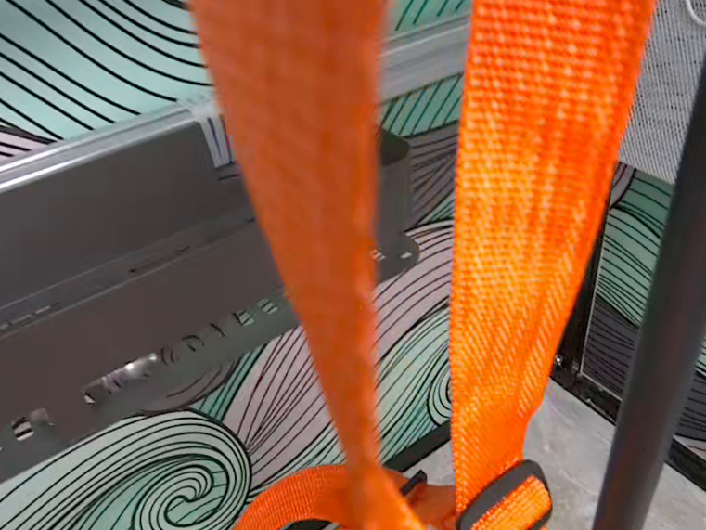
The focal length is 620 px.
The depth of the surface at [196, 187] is 15.8 inches.
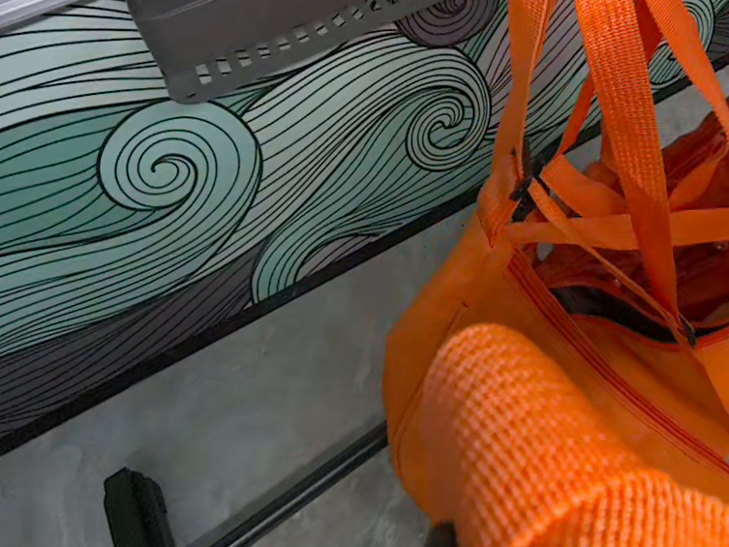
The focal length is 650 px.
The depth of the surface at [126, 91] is 23.3 inches.
